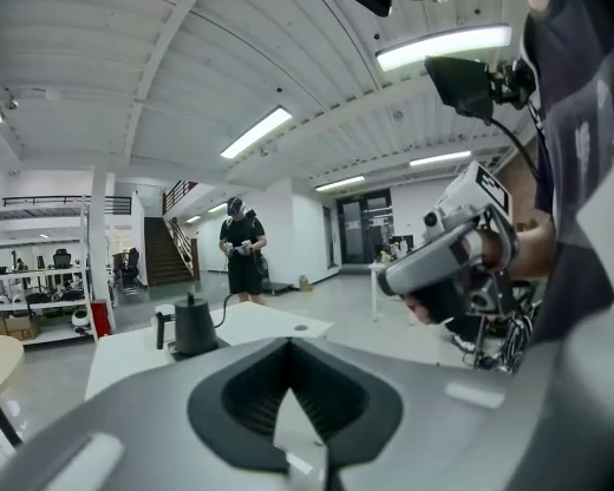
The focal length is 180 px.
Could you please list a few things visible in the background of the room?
A staircase, shelves and a standing person

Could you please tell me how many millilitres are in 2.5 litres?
2,500 millilitres

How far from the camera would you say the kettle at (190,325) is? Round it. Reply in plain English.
Looks like 0.4 metres.

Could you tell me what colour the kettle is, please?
Black

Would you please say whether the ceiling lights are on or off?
The ceiling lights are on.

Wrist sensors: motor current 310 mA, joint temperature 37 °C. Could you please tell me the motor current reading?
The motor current reading is 310 mA.

